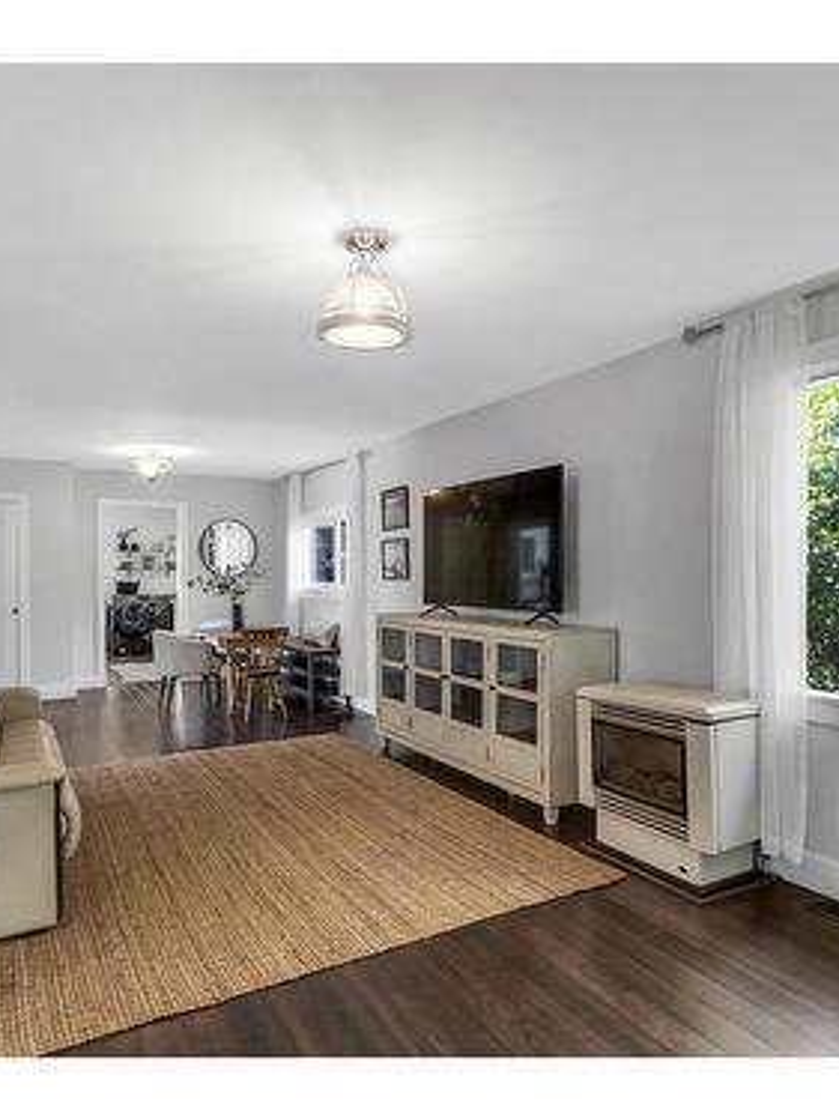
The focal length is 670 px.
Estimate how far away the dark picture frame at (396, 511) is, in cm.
562.5
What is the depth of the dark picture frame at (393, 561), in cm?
561.7
